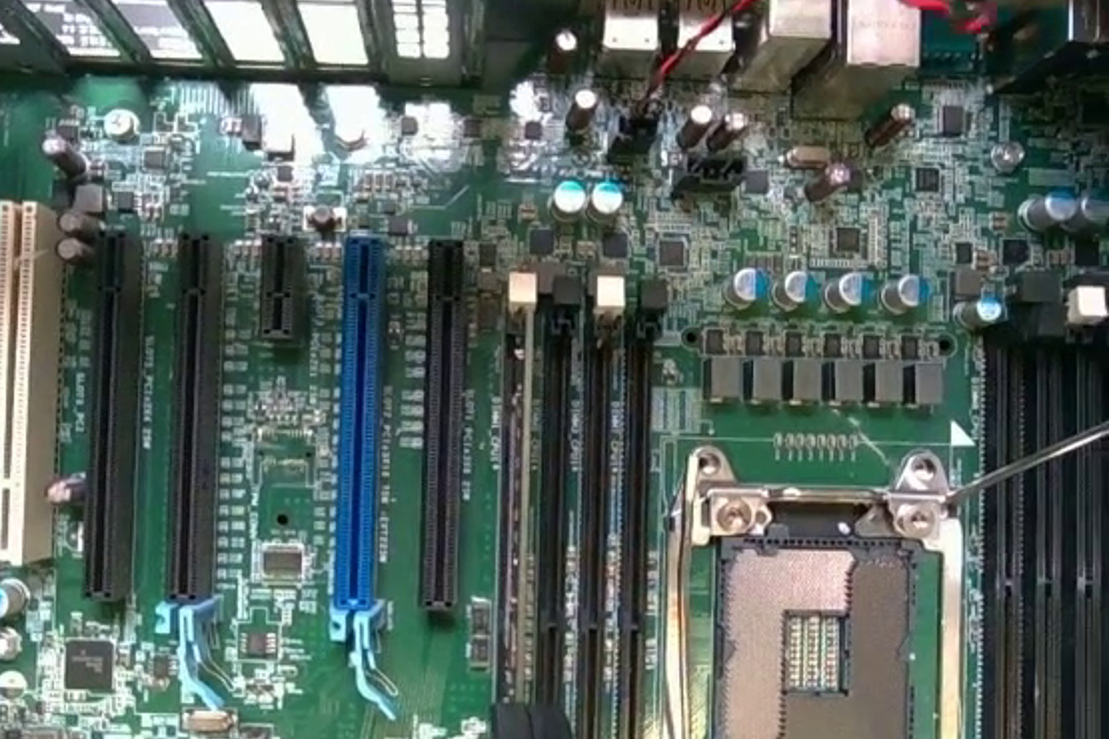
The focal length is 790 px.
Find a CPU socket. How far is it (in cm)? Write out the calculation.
Location: (812, 646)
Edge pixels: (666, 631), (962, 639)
Apparent size = sqrt((962 - 666)^2 + (639 - 631)^2) = 296 px
Real size ≈ 7.7 cm
Depth = focal length * real size / apparent size = 790 * 7.7 / 296 = 20.6 cm
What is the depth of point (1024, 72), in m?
0.19
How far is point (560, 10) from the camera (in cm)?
19.4
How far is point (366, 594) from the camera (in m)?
0.19
